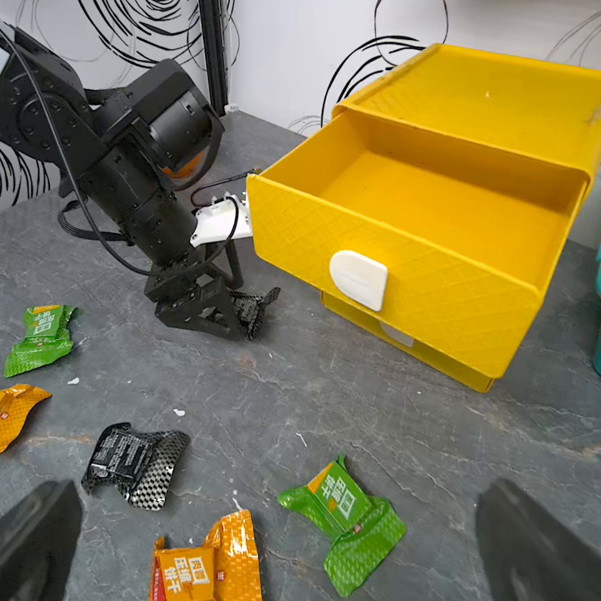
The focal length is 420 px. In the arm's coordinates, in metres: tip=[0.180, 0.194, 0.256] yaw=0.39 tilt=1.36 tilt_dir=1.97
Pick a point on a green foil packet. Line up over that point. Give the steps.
Green foil packet: pixel (361, 525)
Where the gripper would land: below the picture
Gap right in the picture ≈ 0.050 m
Gap up in the picture ≈ 0.088 m
Picture right, in the arm's axes = (cos(yaw), sin(yaw)) = (cos(0.39), sin(0.39)) = (0.925, 0.380)
Picture up, in the arm's axes = (-sin(yaw), cos(yaw)) = (-0.380, 0.925)
Move = gap right × picture right + gap up × picture up = 0.050 × (0.925, 0.380) + 0.088 × (-0.380, 0.925) = (0.013, 0.100) m
New position = tip + move = (0.180, 0.194) + (0.013, 0.100) = (0.193, 0.294) m
Distance to move = √(0.013² + 0.100²) = 0.101 m
Lined up before moving (within 0.02 m)? 0.101 ≥ 0.02, so no
